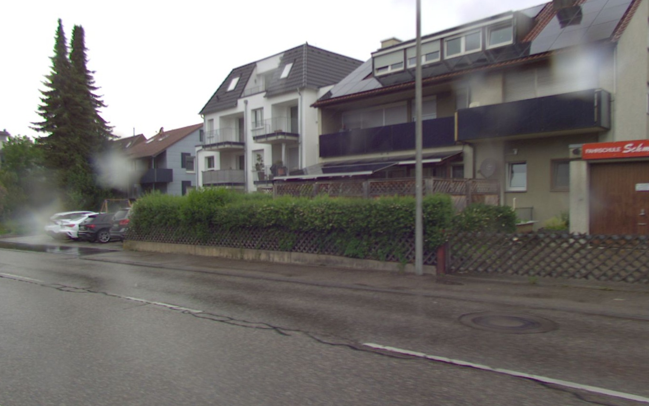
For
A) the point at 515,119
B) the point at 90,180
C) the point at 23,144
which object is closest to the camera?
the point at 515,119

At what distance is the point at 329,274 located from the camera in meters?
11.2

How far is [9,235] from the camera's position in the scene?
31.3m

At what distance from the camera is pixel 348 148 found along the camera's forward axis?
24877mm

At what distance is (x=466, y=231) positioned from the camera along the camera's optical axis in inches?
457

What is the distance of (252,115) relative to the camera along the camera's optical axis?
33.6 meters

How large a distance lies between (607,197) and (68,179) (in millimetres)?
37786

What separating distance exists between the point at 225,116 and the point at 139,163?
17417 millimetres

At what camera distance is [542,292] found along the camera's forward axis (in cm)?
877

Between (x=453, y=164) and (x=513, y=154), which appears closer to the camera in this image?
(x=513, y=154)

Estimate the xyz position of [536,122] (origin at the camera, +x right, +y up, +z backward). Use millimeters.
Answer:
(7556, 2767, -17116)

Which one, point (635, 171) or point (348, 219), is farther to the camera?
point (635, 171)

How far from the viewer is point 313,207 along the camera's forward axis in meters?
12.3

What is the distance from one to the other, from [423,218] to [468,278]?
5.07ft

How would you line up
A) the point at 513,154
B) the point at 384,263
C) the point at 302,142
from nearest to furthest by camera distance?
the point at 384,263 < the point at 513,154 < the point at 302,142

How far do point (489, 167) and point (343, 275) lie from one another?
10.9 metres

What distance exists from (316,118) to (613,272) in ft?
74.3

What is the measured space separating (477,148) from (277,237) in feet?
34.5

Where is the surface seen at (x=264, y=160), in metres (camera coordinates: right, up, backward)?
(-4.11, 2.85, -32.45)

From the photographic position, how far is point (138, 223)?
18.1 m

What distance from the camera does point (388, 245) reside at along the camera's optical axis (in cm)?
1115

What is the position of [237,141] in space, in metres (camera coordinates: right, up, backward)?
(-6.71, 4.62, -36.68)
